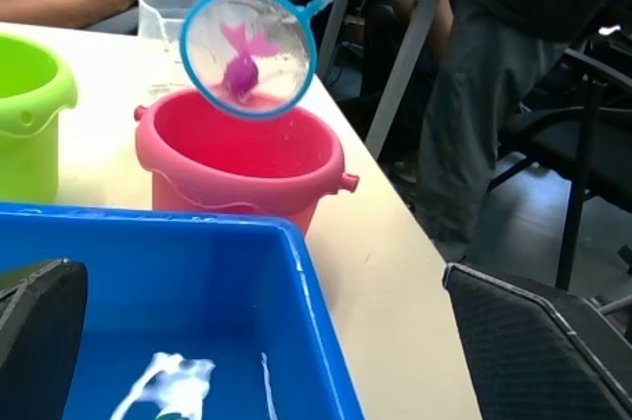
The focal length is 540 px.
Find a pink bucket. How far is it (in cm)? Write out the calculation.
Pixel: (202, 177)
Opposite edges: (135, 143), (357, 178)
Size in the image = √((357 − 135)² + (178 − 143)²) = 225 px
Actual size ≈ 11.3 cm
Distance from the camera = focal length × actual size / size in the image = 540 × 11.3 / 225 = 27.1 cm
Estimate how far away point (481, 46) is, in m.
1.060
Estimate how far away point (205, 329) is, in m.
0.260
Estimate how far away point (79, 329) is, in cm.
9.7
